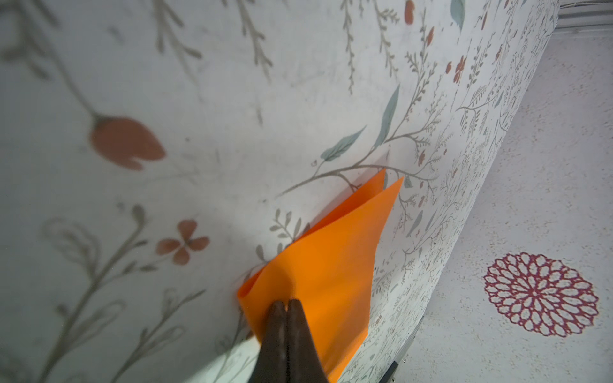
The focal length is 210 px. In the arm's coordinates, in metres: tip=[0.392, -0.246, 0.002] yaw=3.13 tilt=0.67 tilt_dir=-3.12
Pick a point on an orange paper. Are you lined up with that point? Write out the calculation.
Orange paper: pixel (320, 273)
Where the gripper would land, going straight down: (279, 305)
Offset right in the image ≈ 0.024 m
Offset up in the image ≈ 0.004 m
Image right, in the arm's axes = (cos(yaw), sin(yaw)) = (cos(3.13), sin(3.13)) = (-1.000, 0.012)
Image up, in the arm's axes = (-sin(yaw), cos(yaw)) = (-0.012, -1.000)
Move = offset right · image right + offset up · image up = 0.024 · (-1.000, 0.012) + 0.004 · (-0.012, -1.000) = (-0.024, -0.004) m
Goal = tip + move = (0.392, -0.246) + (-0.024, -0.004) = (0.368, -0.250) m
Distance to move = √((-0.024)² + (-0.004)²) = 0.024 m
Lined up (within 0.02 m)? 0.024 ≥ 0.02, so no
